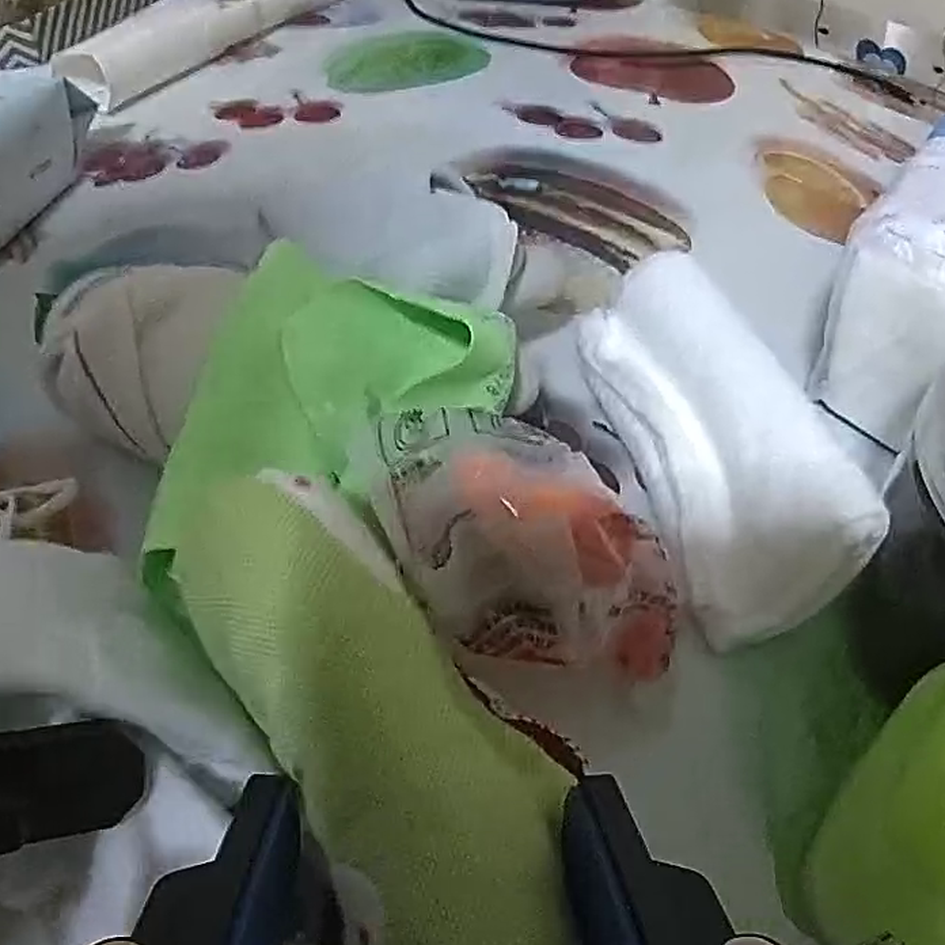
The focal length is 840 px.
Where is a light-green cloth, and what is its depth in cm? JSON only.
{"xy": [431, 804], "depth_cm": 10.3}
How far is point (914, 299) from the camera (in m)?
0.161
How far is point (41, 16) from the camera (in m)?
0.420
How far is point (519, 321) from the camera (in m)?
0.226
